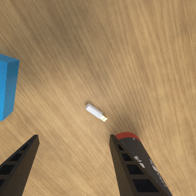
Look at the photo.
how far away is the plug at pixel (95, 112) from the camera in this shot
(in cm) 21.5
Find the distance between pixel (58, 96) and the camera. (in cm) 20.6
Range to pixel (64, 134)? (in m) 0.241
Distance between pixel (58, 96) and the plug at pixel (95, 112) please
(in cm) 7.2
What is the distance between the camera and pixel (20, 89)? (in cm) 19.3
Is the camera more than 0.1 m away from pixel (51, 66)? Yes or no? Yes
